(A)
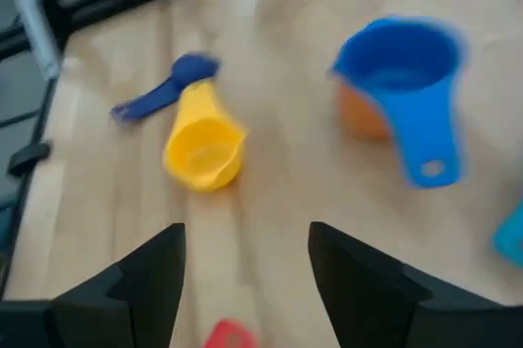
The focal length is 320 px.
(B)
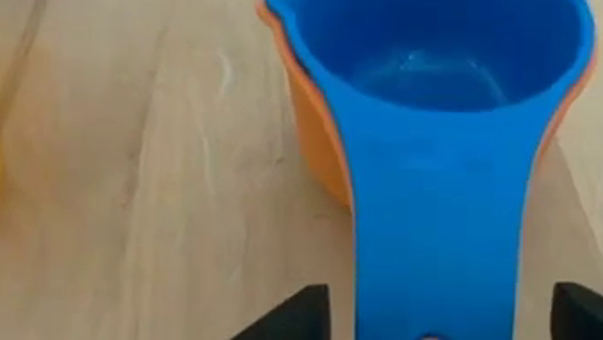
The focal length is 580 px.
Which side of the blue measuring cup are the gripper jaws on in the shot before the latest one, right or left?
Left.
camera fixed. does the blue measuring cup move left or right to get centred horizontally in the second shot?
Left.
